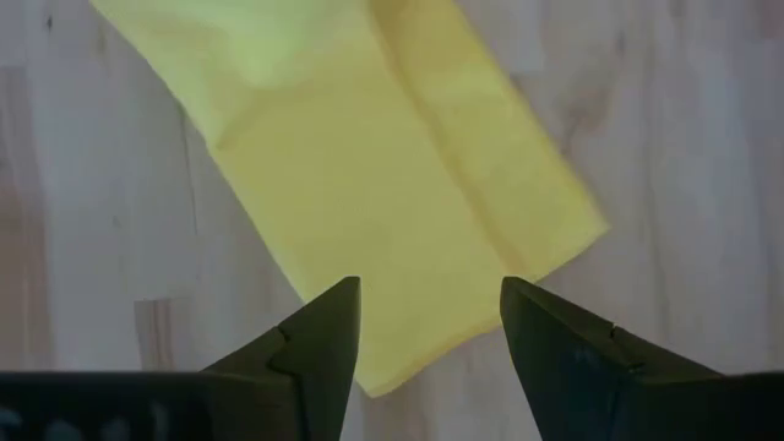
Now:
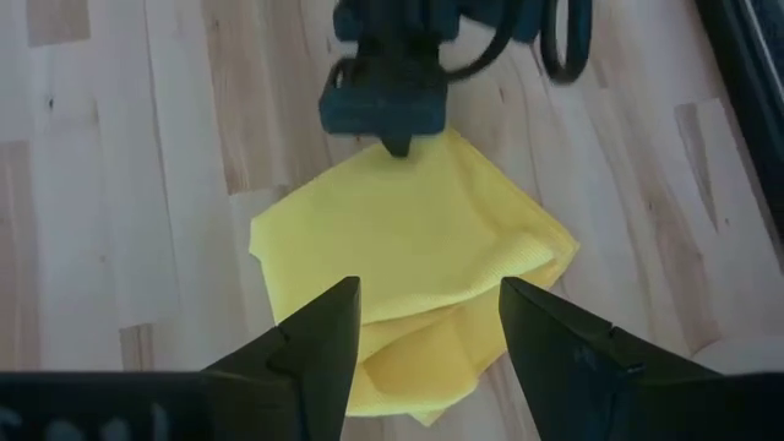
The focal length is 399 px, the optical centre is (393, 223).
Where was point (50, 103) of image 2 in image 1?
[49, 22]
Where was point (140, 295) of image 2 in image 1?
[155, 265]
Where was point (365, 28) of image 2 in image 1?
moved
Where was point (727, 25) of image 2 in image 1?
out of view
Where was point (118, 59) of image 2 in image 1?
out of view
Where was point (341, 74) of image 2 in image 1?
moved
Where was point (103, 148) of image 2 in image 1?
[112, 83]
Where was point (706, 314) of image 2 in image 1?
out of view
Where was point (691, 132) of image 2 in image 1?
out of view
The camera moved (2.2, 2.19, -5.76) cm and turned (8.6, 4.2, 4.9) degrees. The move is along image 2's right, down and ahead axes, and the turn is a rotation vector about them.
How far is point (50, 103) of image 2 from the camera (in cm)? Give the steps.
Same point in image 1: (49, 22)
Lens distortion: small
With the camera's turn undone = (49, 22) rotated by (-8.6, -4.2, -4.9) degrees = (3, 112)
Shift in x = 3 − 50 = -47 px
Pixels from centre = 3 − 393 = -390 px
Depth = (focal length × move right − pixels from centre × move ahead) / shift = (399 × 2.2 − (-390) × (-5.76)) / (-47) = (877.8 − 2246.4) / (-47) = -1368.6 / (-47) = 29.1 cm
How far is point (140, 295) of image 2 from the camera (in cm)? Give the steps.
Same point in image 1: (155, 265)
Lens distortion: small
With the camera's turn undone = (155, 265) rotated by (-8.6, -4.2, -4.9) degrees = (112, 354)
Shift in y = 354 − 295 = 59 px
Pixels from centre = 354 − 223 = 131 px
Depth = (focal length × move down − pixels from centre × move ahead) / shift = (399 × 2.19 − 131 × (-5.76)) / 59 = (873.81 − (-754.56)) / 59 = 1628.37 / 59 = 27.6 cm
